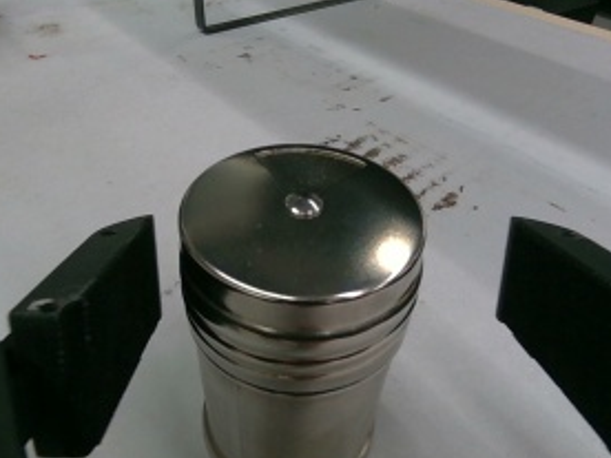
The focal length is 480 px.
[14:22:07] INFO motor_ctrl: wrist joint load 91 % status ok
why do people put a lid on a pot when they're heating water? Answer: it keeps the heat in so the water boils faster.
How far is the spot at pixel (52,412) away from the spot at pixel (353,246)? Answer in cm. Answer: 4.9 cm
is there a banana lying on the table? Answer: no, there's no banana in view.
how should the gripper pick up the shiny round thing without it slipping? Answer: squeeze its sides evenly
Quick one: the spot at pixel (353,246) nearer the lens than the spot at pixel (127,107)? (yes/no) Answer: yes
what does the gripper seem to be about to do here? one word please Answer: grasping
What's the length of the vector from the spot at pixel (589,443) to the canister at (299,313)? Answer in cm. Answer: 11.9 cm
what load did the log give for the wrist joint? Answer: the wrist joint load was 91%.
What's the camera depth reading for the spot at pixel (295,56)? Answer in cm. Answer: 32.0 cm
